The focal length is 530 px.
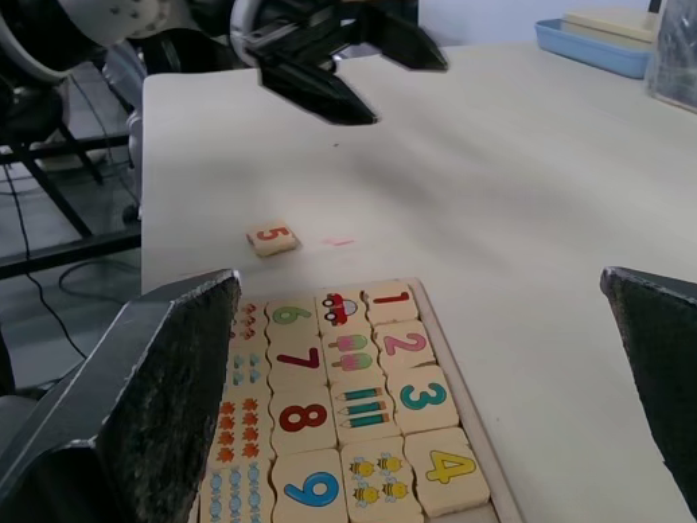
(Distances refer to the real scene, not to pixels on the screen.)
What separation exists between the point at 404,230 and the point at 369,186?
0.077 m

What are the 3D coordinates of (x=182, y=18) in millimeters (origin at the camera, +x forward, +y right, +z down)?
(351, -111, -163)

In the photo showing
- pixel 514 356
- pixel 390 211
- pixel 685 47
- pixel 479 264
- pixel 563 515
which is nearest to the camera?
pixel 563 515

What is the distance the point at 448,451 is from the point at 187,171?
36.1 cm

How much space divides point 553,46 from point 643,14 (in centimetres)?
13.2

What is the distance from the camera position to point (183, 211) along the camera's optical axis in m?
0.418

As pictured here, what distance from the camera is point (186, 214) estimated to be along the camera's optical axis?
1.358 ft

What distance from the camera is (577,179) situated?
16.78 inches

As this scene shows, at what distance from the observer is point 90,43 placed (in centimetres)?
36.4

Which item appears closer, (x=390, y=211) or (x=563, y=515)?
(x=563, y=515)

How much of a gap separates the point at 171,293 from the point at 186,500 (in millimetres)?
30

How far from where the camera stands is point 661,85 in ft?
1.871

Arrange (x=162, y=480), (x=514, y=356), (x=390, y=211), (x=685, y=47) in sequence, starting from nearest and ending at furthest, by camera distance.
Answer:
(x=162, y=480), (x=514, y=356), (x=390, y=211), (x=685, y=47)

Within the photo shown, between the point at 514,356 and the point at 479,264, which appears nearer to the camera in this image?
the point at 514,356

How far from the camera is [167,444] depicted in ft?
0.230

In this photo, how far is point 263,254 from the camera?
359 millimetres

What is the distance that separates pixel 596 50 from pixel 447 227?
49.5 cm

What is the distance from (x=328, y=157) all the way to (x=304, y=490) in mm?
334

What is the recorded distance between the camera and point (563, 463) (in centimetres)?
21.4

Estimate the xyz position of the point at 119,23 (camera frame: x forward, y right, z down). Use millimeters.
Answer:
(351, -153, -159)

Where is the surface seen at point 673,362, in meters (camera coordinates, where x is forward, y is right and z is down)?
(0.077, 0.049, 0.015)

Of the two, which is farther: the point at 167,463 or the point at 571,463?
the point at 571,463

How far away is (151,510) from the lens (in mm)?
66
